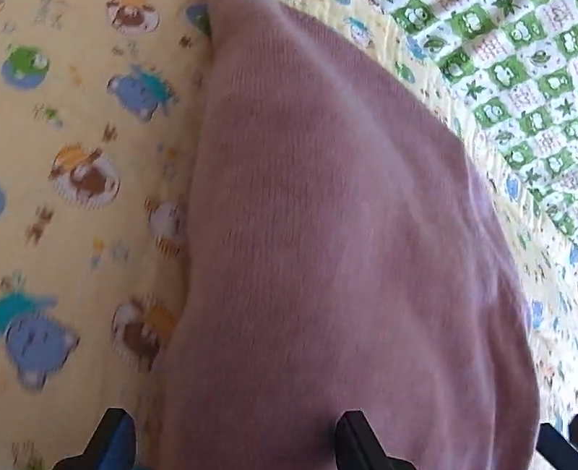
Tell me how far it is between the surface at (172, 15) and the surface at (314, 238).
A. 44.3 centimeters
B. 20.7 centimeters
B
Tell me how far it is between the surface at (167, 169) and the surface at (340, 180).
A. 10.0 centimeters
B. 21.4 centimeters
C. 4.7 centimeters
A
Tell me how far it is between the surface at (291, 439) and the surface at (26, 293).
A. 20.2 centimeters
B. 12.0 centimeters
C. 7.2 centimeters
B
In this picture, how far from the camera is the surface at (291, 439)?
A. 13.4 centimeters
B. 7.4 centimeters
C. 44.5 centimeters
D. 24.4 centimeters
A
